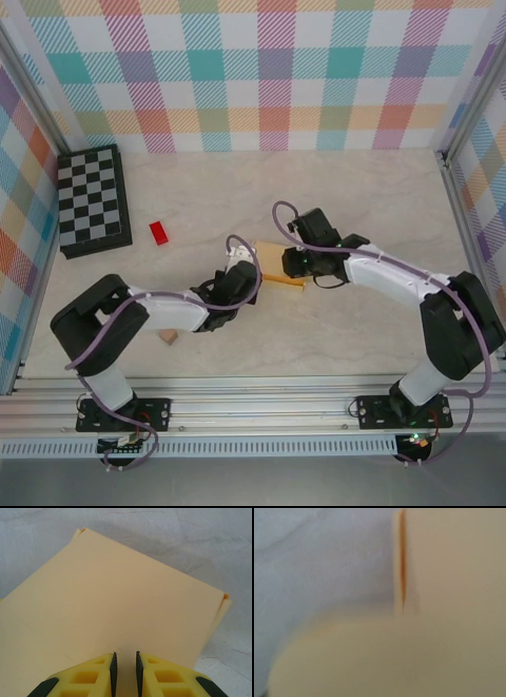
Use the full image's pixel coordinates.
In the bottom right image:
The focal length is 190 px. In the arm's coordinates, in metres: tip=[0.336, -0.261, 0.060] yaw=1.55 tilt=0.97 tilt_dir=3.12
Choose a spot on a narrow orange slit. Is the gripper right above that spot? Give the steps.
Narrow orange slit: at (403, 559)
Spot straight below the gripper: (397, 662)
Error right in the picture ≈ 0.006 m
Error up in the picture ≈ 0.080 m
Picture right, in the arm's axes = (cos(yaw), sin(yaw)) = (cos(1.55), sin(1.55)) = (0.021, 1.000)
Picture up, in the arm's axes = (-sin(yaw), cos(yaw)) = (-1.000, 0.021)
Move = error right * picture right + error up * picture up = 0.006 * (0.021, 1.000) + 0.080 * (-1.000, 0.021) = (-0.080, 0.008) m
New position = tip + move = (0.336, -0.261) + (-0.080, 0.008) = (0.256, -0.253) m
Distance to move = sqrt((-0.080)^2 + 0.008^2) = 0.080 m
Lined up (within 0.02 m)? 0.080 >= 0.02, so no
